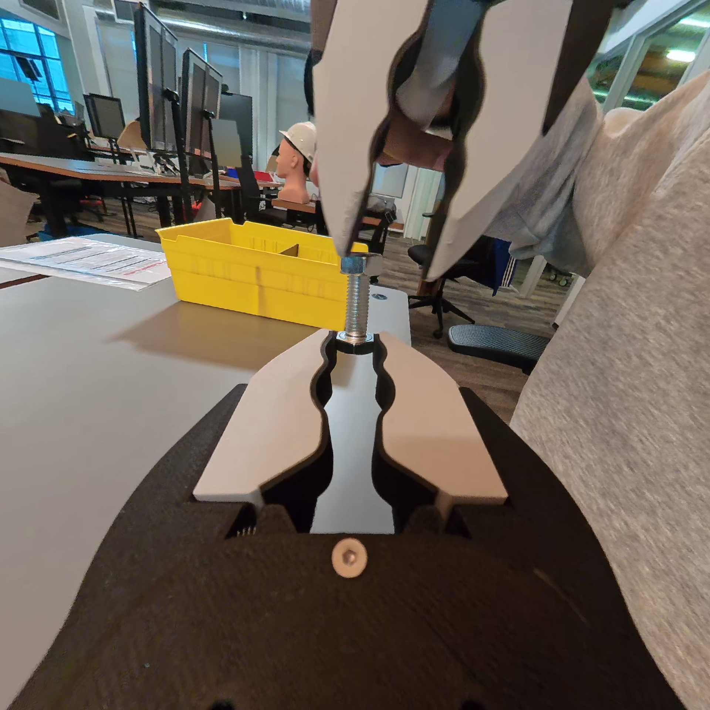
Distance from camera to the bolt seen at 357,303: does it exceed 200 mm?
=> No.
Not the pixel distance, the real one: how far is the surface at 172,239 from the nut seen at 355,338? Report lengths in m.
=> 0.44 m.
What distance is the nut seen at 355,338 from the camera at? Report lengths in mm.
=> 127 mm.
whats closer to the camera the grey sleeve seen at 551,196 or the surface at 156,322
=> The grey sleeve seen at 551,196.
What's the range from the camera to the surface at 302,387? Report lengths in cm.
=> 9 cm.
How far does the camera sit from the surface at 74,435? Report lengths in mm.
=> 233 mm.
